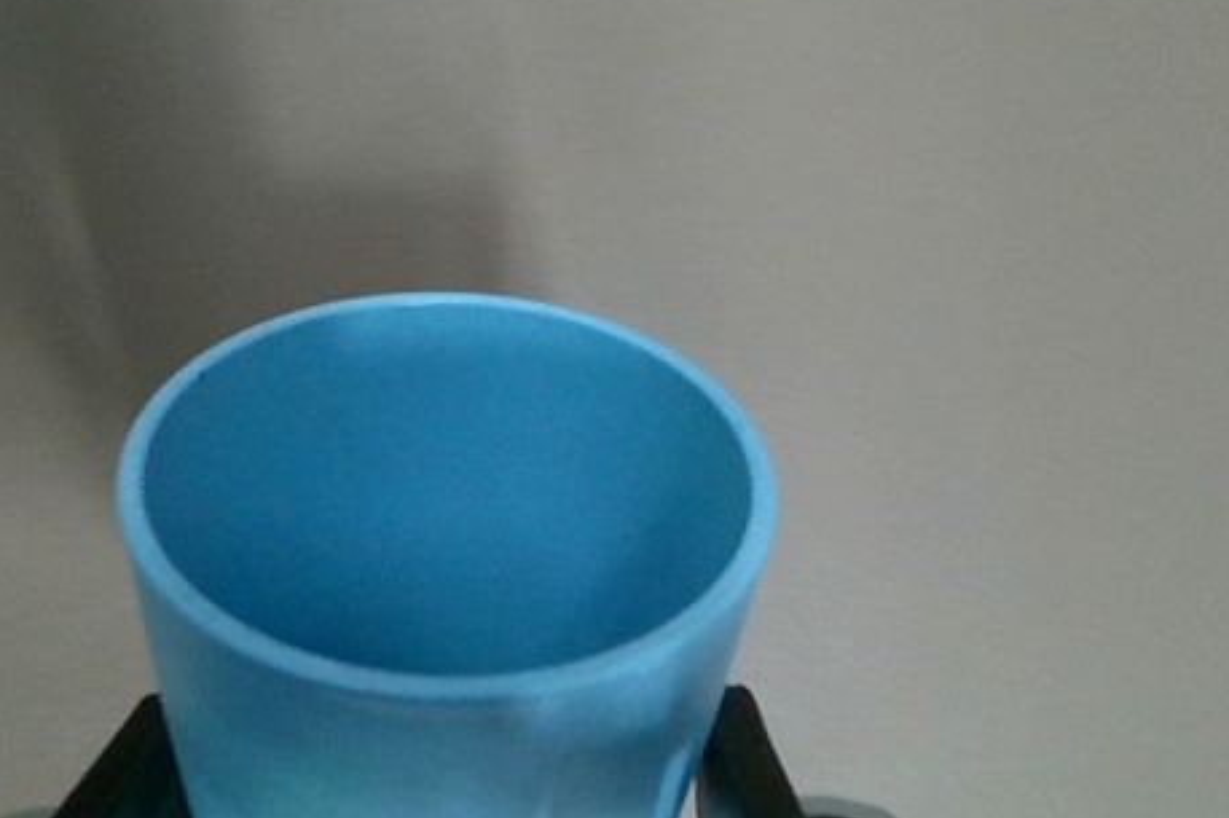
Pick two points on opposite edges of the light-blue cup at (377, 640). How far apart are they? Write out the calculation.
Real size ~ 6.6 cm
Edge pixels: (151, 640), (733, 640)
Apparent size = 733 - 151 = 582 px
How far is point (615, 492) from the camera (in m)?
0.164
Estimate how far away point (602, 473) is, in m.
0.164
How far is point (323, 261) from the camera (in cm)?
20.6
